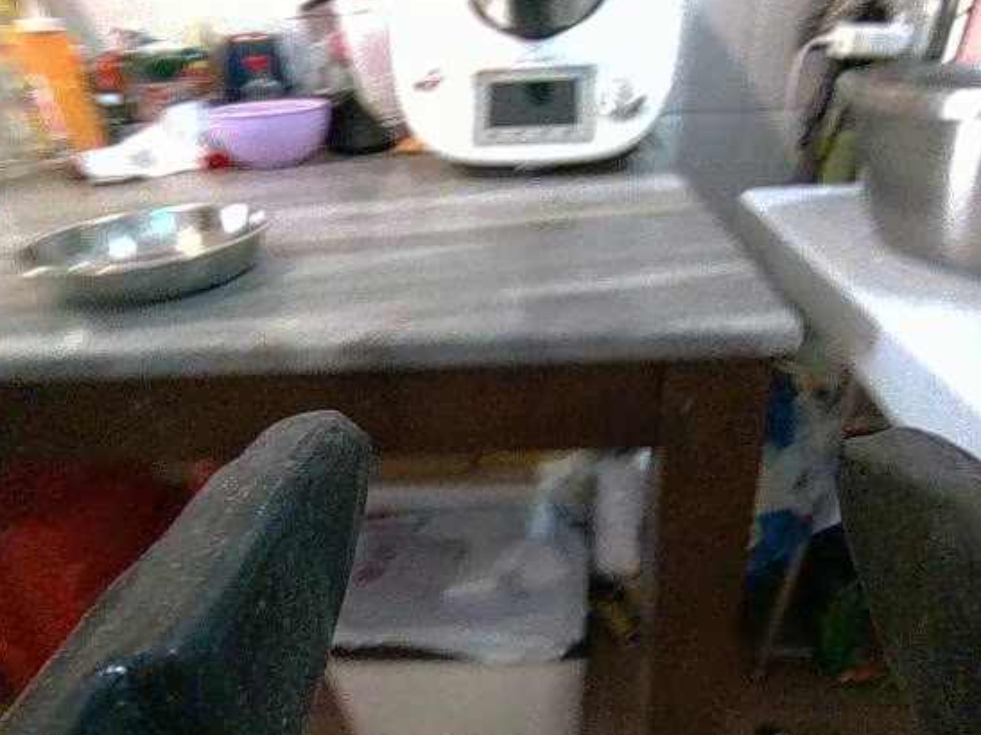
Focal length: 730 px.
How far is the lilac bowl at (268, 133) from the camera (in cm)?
80.6
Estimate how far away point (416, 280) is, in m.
0.461
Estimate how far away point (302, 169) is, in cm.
82.7
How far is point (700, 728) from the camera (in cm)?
57.4
